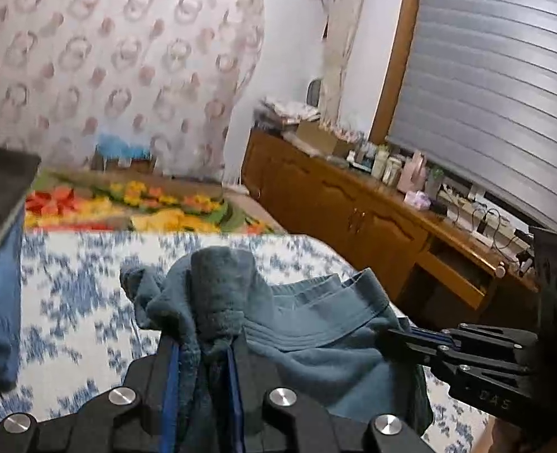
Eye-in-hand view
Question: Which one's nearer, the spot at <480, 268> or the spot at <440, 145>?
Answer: The spot at <480, 268>

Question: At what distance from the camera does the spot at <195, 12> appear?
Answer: 181cm

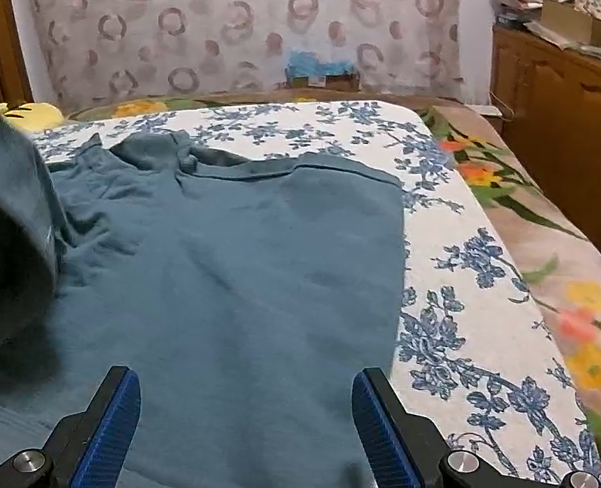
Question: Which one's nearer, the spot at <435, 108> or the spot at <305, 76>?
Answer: The spot at <435, 108>

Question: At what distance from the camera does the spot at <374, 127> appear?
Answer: 31cm

